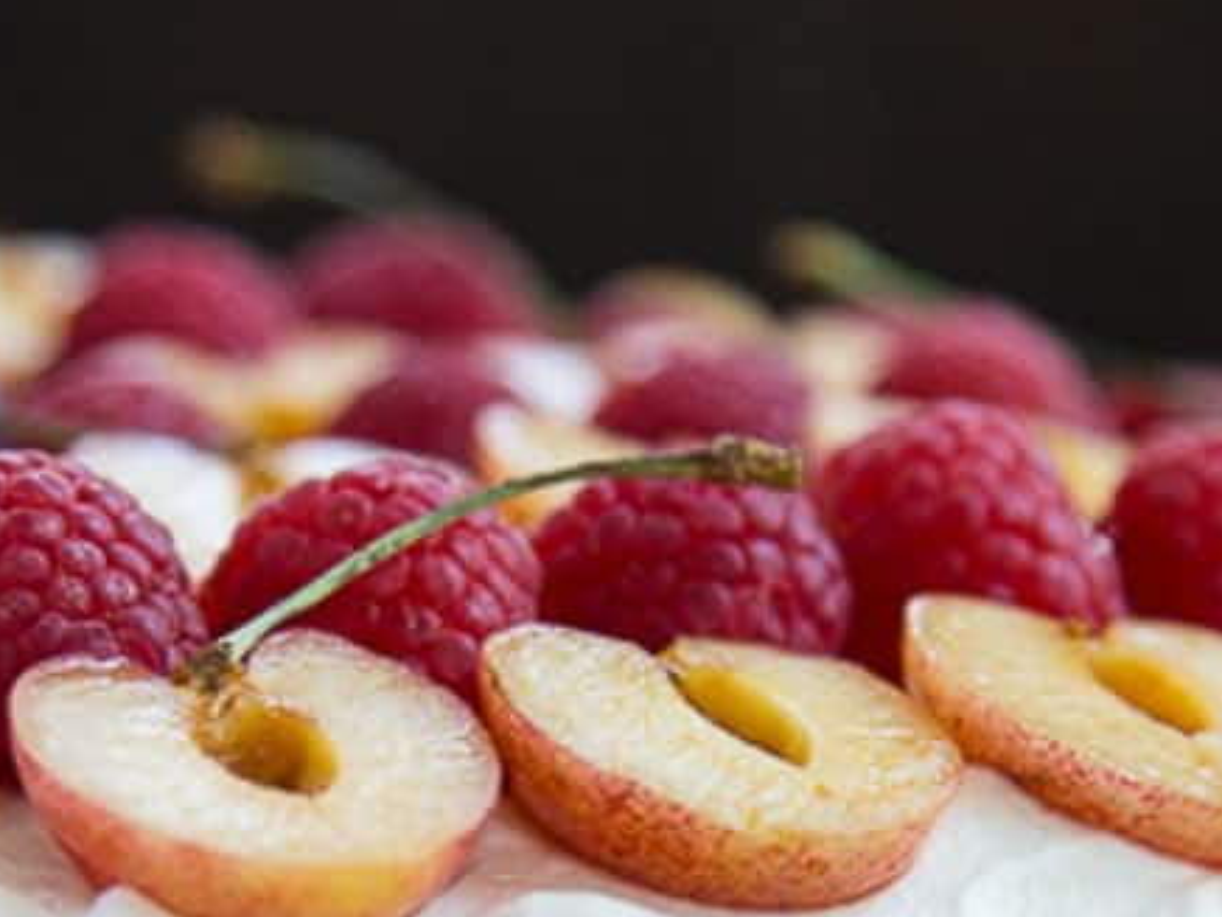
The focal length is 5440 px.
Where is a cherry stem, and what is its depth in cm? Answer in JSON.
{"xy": [500, 494], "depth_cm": 26.7}
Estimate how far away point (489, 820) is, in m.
0.268
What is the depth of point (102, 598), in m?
0.268
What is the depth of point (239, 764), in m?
0.263
